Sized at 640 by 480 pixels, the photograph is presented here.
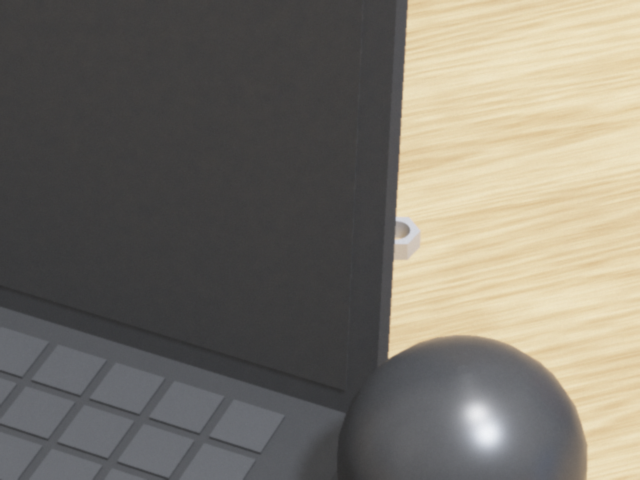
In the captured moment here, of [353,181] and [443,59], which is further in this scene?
[443,59]

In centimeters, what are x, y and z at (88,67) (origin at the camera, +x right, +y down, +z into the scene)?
(-6.3, -4.7, 73.0)

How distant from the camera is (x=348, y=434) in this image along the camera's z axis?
0.70 metres

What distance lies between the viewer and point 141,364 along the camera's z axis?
77.3 cm

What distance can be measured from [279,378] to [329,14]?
0.403ft

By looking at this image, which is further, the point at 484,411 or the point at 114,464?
the point at 114,464

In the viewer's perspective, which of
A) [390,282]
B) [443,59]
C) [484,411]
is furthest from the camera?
[443,59]

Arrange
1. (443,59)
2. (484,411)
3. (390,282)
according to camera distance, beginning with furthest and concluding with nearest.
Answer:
(443,59) → (390,282) → (484,411)

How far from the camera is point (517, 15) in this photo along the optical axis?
0.92 metres

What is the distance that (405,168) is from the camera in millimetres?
857

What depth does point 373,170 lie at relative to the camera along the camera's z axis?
27.84 inches

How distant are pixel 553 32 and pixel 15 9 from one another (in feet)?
0.80

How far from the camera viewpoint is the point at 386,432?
687mm

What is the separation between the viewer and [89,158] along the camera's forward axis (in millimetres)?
747

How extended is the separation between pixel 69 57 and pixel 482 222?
0.17m

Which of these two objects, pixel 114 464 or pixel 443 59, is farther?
pixel 443 59

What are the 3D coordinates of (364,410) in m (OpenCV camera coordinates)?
(0.012, 0.044, 0.697)

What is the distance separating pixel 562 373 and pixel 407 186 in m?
0.10

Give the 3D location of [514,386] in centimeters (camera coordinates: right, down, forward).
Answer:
(5.0, 3.8, 68.9)

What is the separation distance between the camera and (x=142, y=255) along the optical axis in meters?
0.76

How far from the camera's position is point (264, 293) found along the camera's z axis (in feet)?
2.44

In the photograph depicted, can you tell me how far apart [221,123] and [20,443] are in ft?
0.36

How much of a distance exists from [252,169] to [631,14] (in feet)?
0.78
